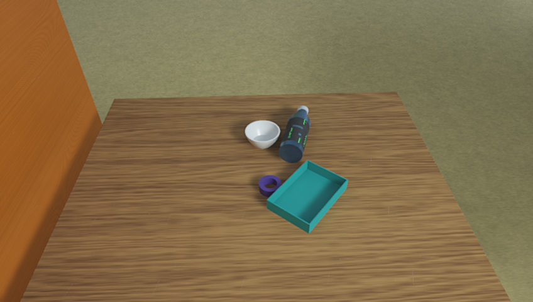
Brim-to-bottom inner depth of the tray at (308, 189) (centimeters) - 2.6 cm
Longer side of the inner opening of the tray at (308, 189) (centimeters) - 15.2 cm
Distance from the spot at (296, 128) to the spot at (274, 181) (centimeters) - 15.5 cm
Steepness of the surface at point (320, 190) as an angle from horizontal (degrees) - 0 degrees
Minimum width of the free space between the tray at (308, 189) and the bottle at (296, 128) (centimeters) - 1.7 cm
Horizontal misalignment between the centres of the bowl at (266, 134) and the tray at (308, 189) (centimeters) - 21.8 cm
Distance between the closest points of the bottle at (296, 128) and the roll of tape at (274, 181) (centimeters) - 7.1 cm
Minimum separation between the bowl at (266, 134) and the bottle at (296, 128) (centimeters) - 1.1 cm
